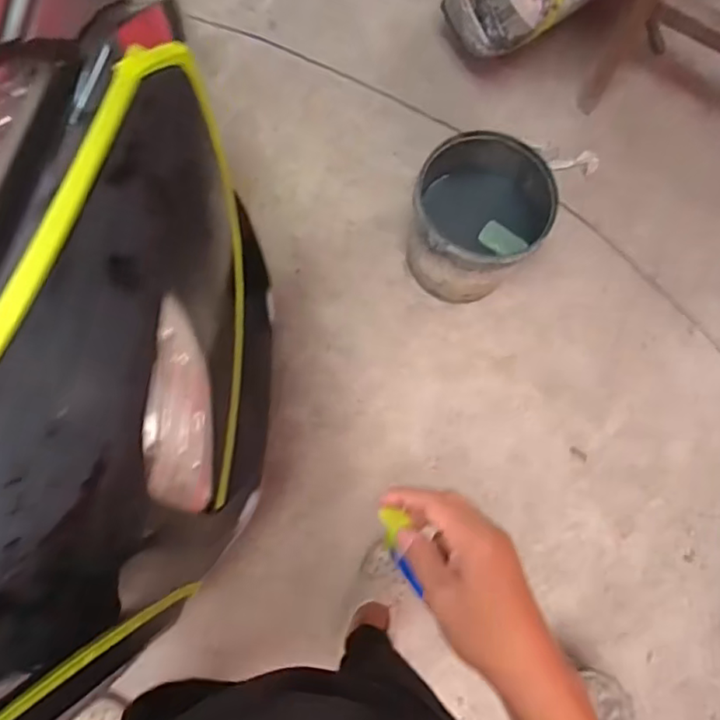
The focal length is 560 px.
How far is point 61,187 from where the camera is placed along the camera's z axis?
0.419 meters

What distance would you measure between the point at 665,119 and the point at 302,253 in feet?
3.983

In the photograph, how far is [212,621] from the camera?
1190 mm

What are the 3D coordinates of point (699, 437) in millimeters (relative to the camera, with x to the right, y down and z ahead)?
(835, 190, 1385)

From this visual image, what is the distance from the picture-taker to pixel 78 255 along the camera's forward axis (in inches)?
16.21

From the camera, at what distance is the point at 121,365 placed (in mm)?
411

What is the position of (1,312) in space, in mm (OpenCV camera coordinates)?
(-237, -31, 372)

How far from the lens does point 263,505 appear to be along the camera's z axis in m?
1.350

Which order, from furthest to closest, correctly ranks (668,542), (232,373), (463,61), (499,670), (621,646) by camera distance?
(463,61)
(668,542)
(621,646)
(232,373)
(499,670)

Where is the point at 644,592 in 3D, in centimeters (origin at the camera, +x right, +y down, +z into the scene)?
(68.2, 55.9, 135.0)

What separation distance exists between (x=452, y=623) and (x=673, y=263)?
4.947ft

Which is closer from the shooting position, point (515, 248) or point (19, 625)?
point (19, 625)

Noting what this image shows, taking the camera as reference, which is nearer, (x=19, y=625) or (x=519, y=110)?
(x=19, y=625)

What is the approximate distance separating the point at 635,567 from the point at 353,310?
93.3 centimetres

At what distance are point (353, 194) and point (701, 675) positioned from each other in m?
1.452

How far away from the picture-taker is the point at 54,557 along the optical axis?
36.9 centimetres

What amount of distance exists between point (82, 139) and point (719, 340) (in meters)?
1.591

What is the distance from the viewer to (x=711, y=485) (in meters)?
1.369

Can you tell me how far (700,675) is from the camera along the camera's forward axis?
1.280 meters

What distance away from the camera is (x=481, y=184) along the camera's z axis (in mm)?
1300

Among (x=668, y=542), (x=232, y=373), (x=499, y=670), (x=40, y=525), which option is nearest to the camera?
(x=499, y=670)

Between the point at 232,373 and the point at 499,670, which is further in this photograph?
the point at 232,373

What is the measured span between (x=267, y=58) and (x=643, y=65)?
1.122 meters
